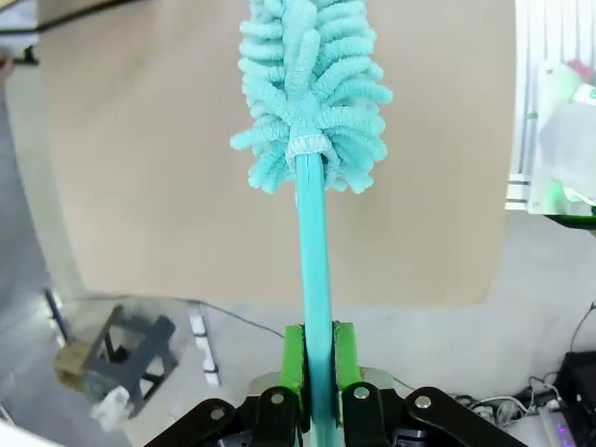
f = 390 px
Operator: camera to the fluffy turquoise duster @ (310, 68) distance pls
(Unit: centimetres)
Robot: 12.8
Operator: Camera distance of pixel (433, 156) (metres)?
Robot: 0.409
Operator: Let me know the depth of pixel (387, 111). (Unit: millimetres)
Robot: 398
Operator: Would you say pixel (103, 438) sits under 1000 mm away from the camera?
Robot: No.
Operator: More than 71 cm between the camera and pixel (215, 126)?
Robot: No.
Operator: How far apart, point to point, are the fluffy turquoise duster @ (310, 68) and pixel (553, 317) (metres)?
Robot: 1.756
